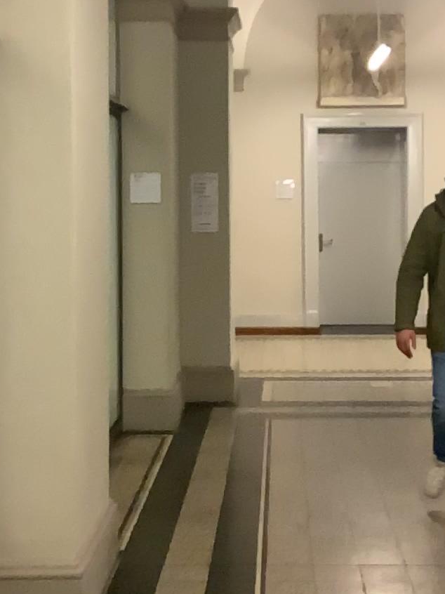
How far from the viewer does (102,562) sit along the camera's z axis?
181 inches

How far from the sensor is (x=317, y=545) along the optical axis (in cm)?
511

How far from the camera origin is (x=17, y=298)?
4.16 m

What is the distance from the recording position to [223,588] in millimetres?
4615

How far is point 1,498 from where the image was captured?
13.9 feet

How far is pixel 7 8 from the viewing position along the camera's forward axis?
4.08 m
